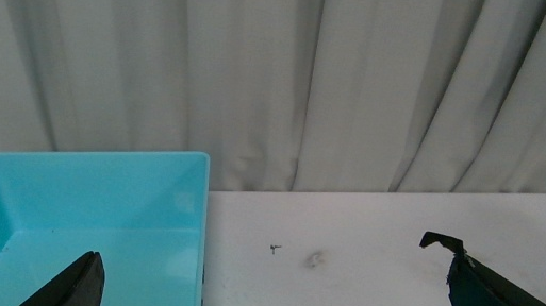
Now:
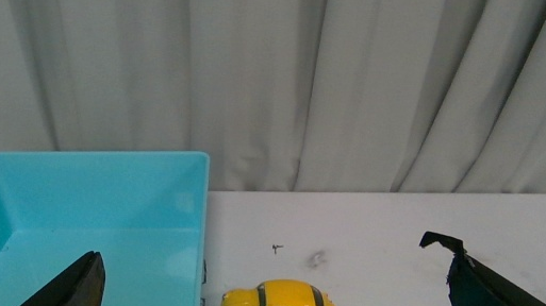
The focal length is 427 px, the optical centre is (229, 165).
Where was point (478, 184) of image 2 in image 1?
[476, 183]
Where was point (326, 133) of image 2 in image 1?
[324, 133]
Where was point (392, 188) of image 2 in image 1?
[390, 188]
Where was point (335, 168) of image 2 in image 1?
[334, 168]
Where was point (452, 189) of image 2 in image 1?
[451, 189]
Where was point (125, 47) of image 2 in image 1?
[123, 47]
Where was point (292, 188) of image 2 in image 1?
[290, 188]
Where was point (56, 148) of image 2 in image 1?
[54, 148]
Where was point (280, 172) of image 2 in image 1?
[278, 172]
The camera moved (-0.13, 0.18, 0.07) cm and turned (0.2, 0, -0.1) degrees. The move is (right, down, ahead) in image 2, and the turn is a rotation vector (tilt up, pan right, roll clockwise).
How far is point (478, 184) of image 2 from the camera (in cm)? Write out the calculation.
In image 1: (476, 183)
Lens distortion: small
Corrected for the turn = (476, 183) rotated by (-0.2, 0, 0.1) degrees = (476, 185)
Parallax in x = 476 - 478 = -2 px, too small to triangulate
Estimated depth: about 56.9 cm
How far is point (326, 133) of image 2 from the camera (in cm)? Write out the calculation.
In image 1: (324, 133)
Lens distortion: small
Corrected for the turn = (324, 133) rotated by (-0.2, 0, 0.1) degrees = (324, 135)
Parallax in x = 324 - 326 = -2 px, too small to triangulate
Estimated depth: about 50.8 cm
